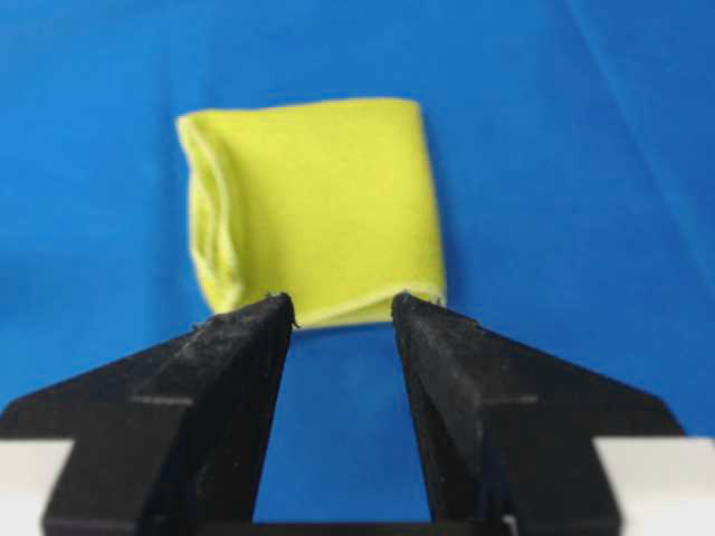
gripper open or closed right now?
Open

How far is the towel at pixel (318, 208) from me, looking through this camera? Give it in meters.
0.413m

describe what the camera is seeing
A folded yellow cloth lies on a blue surface, with two dark gripper fingers reaching in from the bottom of the frame.

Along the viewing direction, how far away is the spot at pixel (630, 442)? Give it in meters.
0.080m

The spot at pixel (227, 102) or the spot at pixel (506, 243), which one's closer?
the spot at pixel (506, 243)

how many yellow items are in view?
Just one

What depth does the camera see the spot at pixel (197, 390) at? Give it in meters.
0.090m

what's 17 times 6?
17 times 6 is 102.

